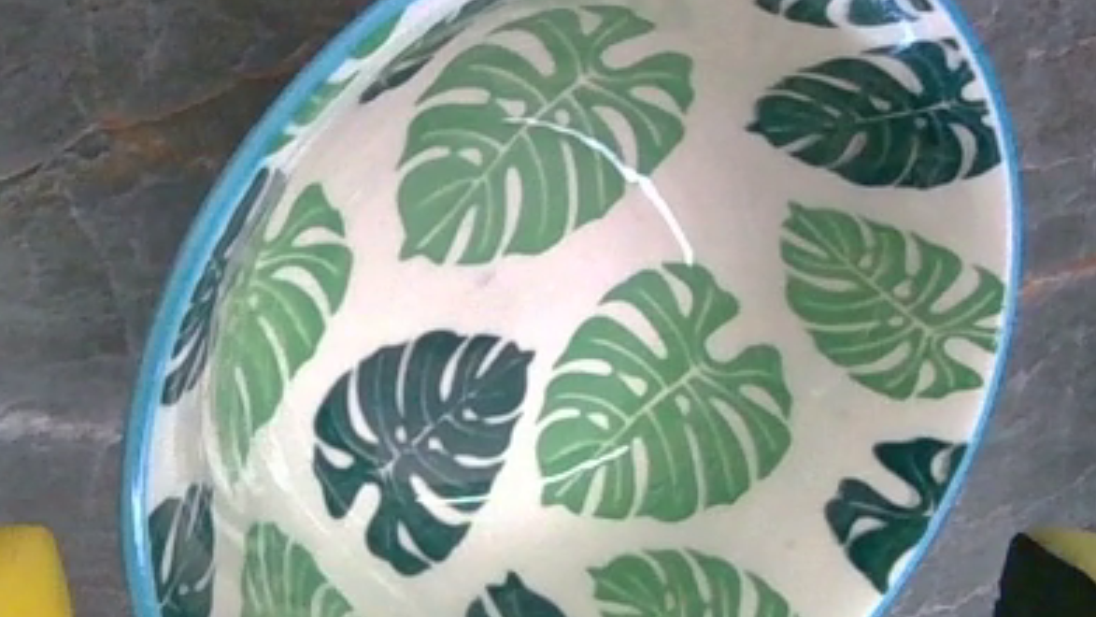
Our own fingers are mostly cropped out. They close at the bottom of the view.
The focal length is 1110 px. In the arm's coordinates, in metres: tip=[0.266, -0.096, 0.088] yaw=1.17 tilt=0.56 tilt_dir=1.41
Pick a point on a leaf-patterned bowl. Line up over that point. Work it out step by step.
Leaf-patterned bowl: at (595, 380)
Going straight down, the gripper lands at: (276, 318)
Gap right in the image: about 0.052 m
Gap up in the image: about -0.026 m
Image right, in the arm's axes = (cos(yaw), sin(yaw)) = (cos(1.17), sin(1.17)) = (0.390, 0.921)
Image up, in the arm's axes = (-sin(yaw), cos(yaw)) = (-0.921, 0.390)
Move = gap right * image right + gap up * image up = 0.052 * (0.390, 0.921) + (-0.026) * (-0.921, 0.390) = (0.044, 0.038) m
Target = tip + move = (0.266, -0.096) + (0.044, 0.038) = (0.310, -0.058) m
Distance to move = sqrt(0.044^2 + 0.038^2) = 0.058 m
Lined up before moving (within 0.02 m)? 0.058 >= 0.02, so no
